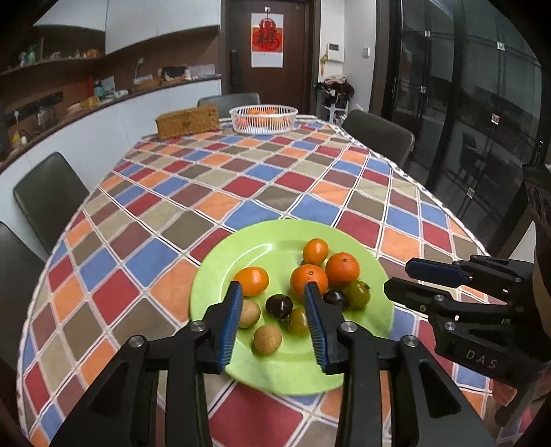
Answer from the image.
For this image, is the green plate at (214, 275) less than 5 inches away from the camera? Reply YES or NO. NO
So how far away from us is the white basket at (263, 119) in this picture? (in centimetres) I'd say 67.6 centimetres.
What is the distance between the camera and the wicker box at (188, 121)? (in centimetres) It's roughly 68.3 centimetres from the lens.
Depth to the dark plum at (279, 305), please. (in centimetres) About 19.1 centimetres.
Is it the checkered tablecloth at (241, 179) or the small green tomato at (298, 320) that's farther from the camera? My answer is the checkered tablecloth.
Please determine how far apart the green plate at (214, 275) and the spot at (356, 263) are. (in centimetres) It's about 15.9 centimetres.
